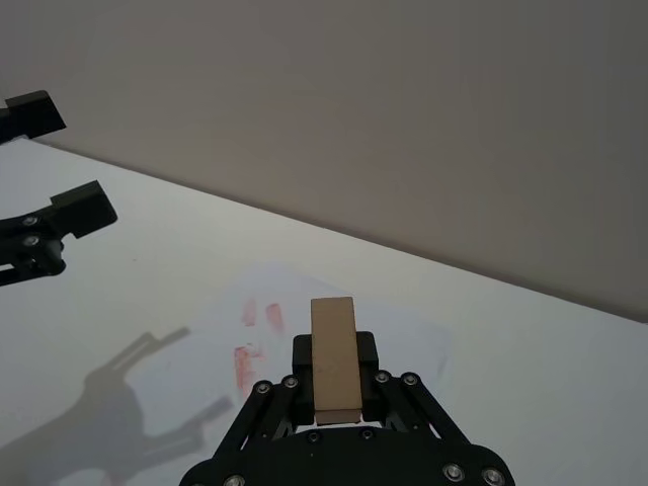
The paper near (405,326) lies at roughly 13.6 inches from the camera.
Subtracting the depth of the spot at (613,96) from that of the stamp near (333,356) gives -4.1 inches.
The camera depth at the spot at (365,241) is 17.1 inches.
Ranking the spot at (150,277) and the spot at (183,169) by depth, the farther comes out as the spot at (183,169).
